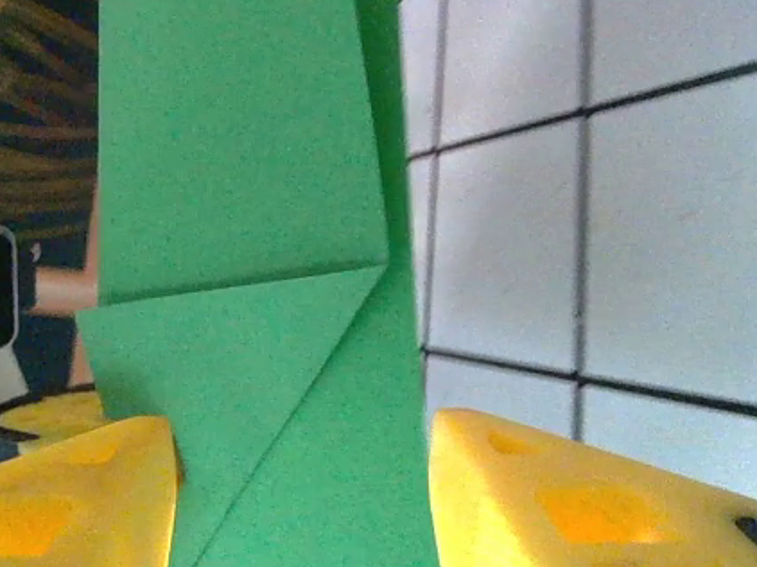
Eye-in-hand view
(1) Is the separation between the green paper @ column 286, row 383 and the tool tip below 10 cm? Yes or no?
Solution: Yes
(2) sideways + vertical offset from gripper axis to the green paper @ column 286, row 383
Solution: 0.2 cm left, then 3.8 cm down
